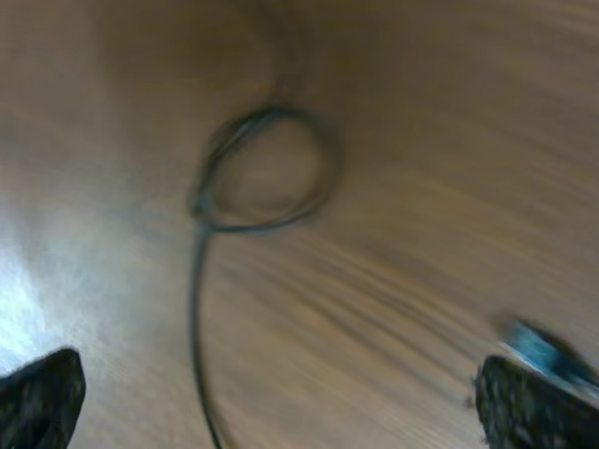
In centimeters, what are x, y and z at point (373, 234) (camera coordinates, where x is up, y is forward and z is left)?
(-0.5, 18.8, -3.3)

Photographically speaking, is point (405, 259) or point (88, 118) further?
point (88, 118)

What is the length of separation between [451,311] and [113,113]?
0.642 ft

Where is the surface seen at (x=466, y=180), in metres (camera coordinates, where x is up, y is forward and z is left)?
(0.019, 0.181, -0.073)

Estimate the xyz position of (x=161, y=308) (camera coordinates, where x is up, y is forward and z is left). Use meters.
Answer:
(-0.043, 0.208, 0.071)

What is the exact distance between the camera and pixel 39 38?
0.738 ft

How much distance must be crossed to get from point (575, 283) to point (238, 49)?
0.609 ft

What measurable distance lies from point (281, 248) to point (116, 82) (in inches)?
5.00

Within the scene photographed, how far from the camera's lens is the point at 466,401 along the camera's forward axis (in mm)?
180

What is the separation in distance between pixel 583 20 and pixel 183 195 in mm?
194

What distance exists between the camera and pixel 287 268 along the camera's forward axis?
19.6cm

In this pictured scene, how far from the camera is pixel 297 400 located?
194 mm

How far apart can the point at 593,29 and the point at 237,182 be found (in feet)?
0.55

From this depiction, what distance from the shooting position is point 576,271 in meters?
0.17

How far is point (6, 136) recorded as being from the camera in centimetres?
22.8

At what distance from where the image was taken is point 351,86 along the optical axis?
0.19 metres

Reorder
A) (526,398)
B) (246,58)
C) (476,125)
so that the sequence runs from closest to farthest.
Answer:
(526,398)
(476,125)
(246,58)

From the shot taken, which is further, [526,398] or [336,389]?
[336,389]

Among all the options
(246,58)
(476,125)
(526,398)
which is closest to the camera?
(526,398)

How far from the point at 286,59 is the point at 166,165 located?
8.0 centimetres

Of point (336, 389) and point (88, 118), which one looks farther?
point (88, 118)

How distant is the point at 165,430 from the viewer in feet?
0.68

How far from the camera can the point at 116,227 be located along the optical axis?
8.41 inches
